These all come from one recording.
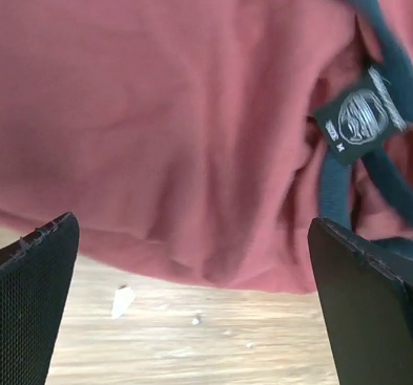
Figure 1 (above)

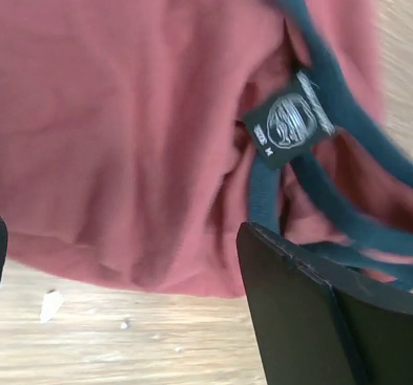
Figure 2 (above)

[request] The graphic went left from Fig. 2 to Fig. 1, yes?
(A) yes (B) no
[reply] (B)
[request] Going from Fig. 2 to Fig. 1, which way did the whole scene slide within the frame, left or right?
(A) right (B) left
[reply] (A)
